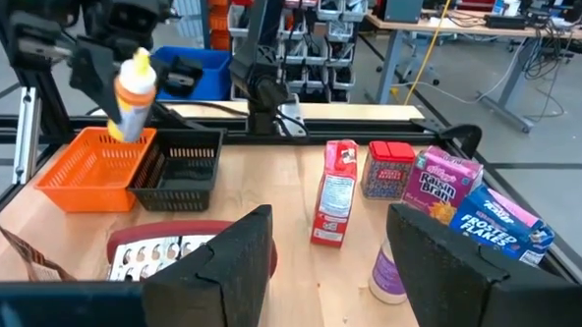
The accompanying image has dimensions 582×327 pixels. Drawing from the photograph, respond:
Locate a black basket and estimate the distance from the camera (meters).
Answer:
(183, 166), 0.566 meters

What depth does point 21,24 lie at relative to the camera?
0.286m

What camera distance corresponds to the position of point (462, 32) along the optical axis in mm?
2036

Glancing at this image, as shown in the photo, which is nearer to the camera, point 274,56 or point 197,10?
point 274,56

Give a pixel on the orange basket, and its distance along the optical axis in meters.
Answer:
(90, 166), 0.525 meters

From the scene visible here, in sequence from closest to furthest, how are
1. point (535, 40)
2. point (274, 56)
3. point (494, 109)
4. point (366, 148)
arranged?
point (274, 56) → point (366, 148) → point (535, 40) → point (494, 109)

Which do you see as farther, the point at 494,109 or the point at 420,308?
the point at 494,109

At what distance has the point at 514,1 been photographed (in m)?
2.246

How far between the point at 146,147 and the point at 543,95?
405.2cm

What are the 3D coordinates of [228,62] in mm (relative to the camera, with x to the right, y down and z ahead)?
(-422, -689, 2159)

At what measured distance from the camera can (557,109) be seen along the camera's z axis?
2.991m

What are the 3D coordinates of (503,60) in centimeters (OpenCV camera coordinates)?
(291.6, -141.3, 422.1)

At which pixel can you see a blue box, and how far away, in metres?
(498, 228), 0.325 metres

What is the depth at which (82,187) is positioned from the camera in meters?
0.418

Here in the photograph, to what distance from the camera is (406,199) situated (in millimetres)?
442

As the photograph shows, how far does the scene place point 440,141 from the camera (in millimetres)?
654

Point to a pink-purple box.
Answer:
[442, 181]

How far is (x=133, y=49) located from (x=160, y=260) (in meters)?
0.228

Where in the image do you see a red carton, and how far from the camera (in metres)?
[333,192], 0.373 metres

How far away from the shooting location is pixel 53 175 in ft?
1.458

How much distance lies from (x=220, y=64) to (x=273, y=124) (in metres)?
1.834

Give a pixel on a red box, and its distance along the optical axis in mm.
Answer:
(387,169), 483 mm

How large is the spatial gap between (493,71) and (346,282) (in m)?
4.402
